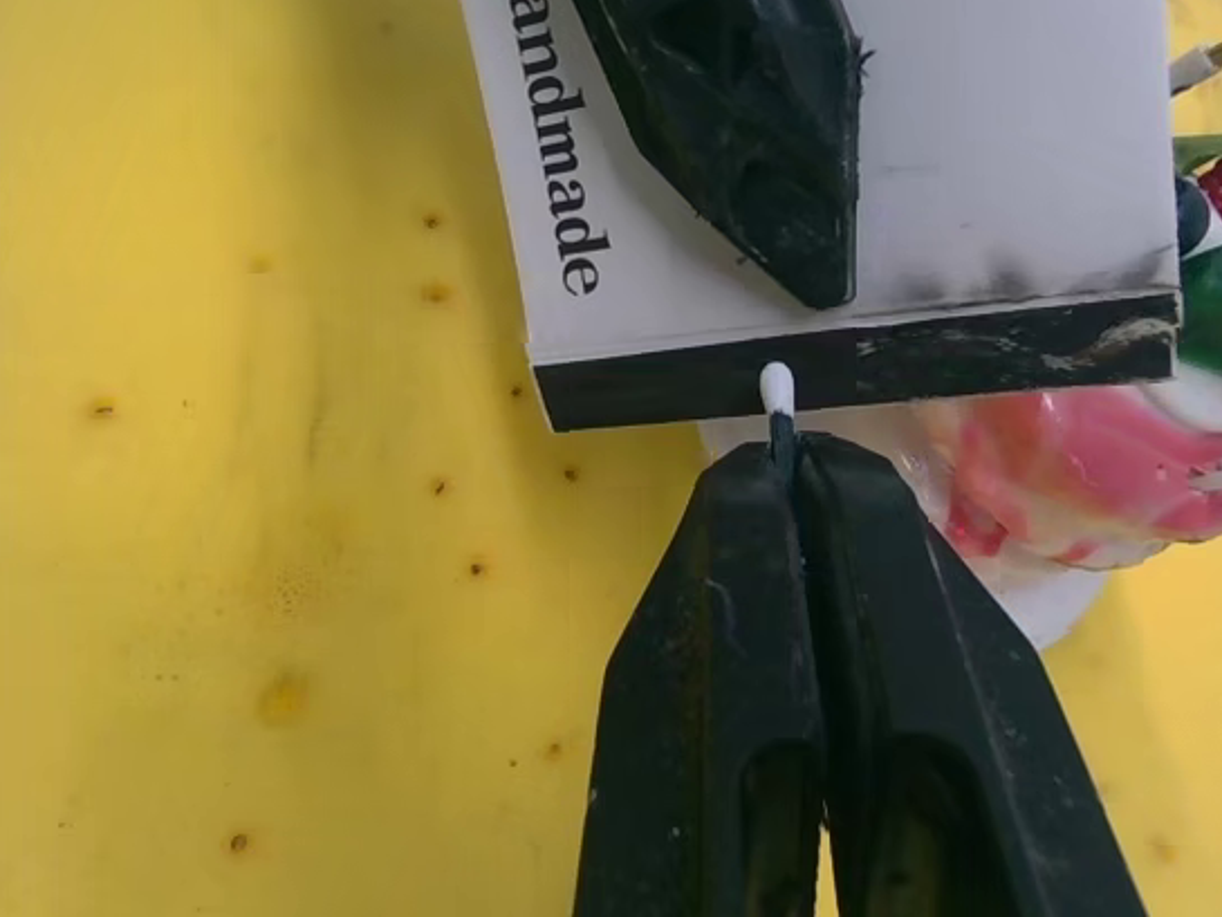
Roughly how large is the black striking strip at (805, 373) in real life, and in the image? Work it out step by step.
Physical span ≈ 7.8 cm
Edge pixels: (543, 401), (1174, 335)
Apparent span = √((1174 − 543)² + (401 − 335)²) = 634 px
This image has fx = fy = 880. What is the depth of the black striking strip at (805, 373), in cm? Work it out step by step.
Depth = focal length × physical span / apparent span = 880 × 7.8 / 634 = 10.8 cm
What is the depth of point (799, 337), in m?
0.108
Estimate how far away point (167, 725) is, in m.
0.123
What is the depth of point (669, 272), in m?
0.111
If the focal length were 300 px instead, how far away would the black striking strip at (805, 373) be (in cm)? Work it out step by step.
Depth = focal length × physical span / apparent span = 300 × 7.8 / 634 = 3.7 cm
